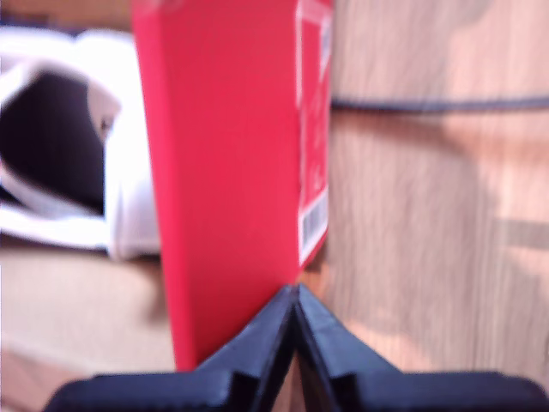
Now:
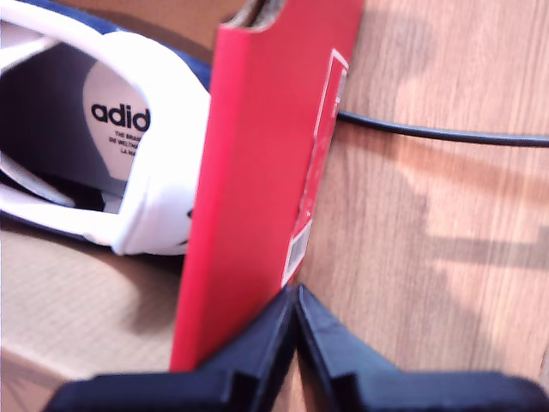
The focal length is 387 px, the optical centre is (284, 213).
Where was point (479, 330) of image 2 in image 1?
[478, 324]
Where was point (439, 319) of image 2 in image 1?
[438, 314]
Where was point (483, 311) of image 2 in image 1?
[480, 304]
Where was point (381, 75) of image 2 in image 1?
[350, 81]
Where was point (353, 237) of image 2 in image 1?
[345, 240]
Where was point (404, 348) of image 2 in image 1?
[408, 343]
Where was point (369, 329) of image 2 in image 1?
[372, 326]
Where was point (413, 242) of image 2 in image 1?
[403, 241]
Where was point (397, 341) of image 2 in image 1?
[400, 336]
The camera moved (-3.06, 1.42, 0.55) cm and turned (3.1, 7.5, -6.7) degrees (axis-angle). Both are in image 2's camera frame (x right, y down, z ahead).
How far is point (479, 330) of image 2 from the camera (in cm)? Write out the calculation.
Match in image 1: (478, 324)
Lens distortion: small
Corrected for the turn = (478, 324) rotated by (-3.1, -7.5, 6.7) degrees = (406, 359)
Disparity in x = 406 - 479 = -73 px
Pixels from centre = 406 - 284 = 122 px
Depth = (focal length · move right - pixels from centre · move ahead) / disparity = (387 · (-3.06) - 122 · 0.55) / (-73) = (-1184.22 - 67.1) / (-73) = -1251.32 / (-73) = 17.1 cm
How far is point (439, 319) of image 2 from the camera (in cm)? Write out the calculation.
Match in image 1: (438, 314)
Lens distortion: small
Corrected for the turn = (438, 314) rotated by (-3.1, -7.5, 6.7) degrees = (371, 346)
Disparity in x = 371 - 439 = -68 px
Pixels from centre = 371 - 284 = 87 px
Depth = (focal length · move right - pixels from centre · move ahead) / disparity = (387 · (-3.06) - 87 · 0.55) / (-68) = (-1184.22 - 47.85) / (-68) = -1232.07 / (-68) = 18.1 cm
